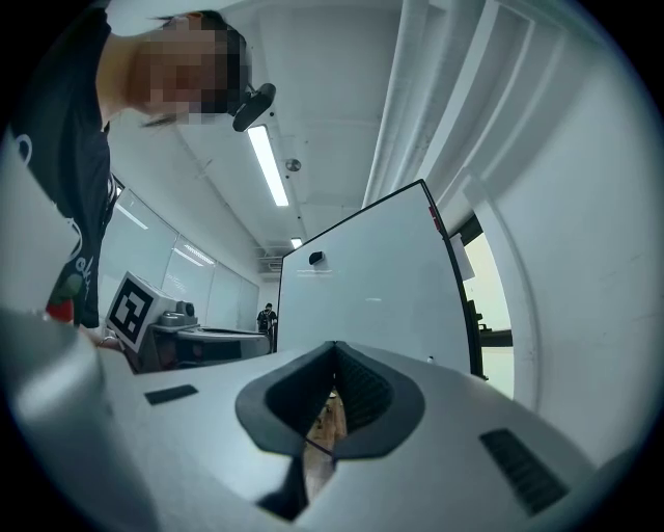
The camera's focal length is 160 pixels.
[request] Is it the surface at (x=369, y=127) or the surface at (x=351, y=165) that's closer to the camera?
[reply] The surface at (x=369, y=127)
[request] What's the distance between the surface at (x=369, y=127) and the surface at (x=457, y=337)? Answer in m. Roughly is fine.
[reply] ~2.4m
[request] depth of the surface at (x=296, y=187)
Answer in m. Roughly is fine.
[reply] ~2.6m
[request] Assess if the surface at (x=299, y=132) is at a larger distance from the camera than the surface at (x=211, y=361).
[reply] Yes
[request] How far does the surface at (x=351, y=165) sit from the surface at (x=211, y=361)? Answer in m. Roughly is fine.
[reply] ~2.7m
